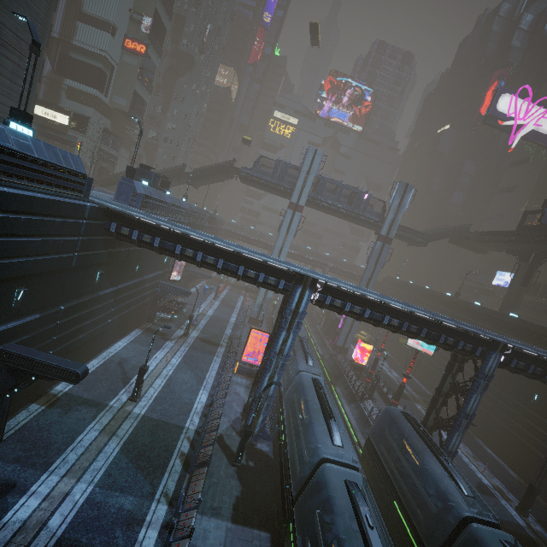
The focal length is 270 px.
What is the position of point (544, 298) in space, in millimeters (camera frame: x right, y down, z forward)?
(43129, 4007, 43469)

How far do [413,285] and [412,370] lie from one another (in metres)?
16.8

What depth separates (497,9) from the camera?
7612 centimetres

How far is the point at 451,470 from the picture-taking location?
14.3 metres

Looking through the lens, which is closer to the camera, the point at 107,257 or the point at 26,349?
the point at 26,349

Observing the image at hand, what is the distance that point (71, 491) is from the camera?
12133 mm

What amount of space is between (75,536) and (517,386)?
37811mm

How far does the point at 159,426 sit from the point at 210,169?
111 feet

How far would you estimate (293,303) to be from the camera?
17.4 meters

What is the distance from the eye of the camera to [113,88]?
41.3 m

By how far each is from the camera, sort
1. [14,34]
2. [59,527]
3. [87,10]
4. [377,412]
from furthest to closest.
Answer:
[87,10] → [377,412] → [14,34] → [59,527]

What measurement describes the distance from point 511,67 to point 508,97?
2978 centimetres

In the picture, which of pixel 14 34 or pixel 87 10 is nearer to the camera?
pixel 14 34

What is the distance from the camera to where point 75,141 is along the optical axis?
39594 mm

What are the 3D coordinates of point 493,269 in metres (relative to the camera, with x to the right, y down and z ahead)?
(43.70, -0.76, 54.31)

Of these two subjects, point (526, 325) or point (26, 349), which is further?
point (526, 325)

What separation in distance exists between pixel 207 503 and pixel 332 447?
22.8ft

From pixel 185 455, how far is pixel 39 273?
12.5 metres

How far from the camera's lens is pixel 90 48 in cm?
3784

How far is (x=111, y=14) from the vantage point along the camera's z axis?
3734cm

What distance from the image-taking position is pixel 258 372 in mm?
20672

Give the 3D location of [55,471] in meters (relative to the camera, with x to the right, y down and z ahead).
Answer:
(-10.10, 9.18, 12.70)

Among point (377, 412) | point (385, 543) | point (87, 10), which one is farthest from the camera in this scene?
point (87, 10)
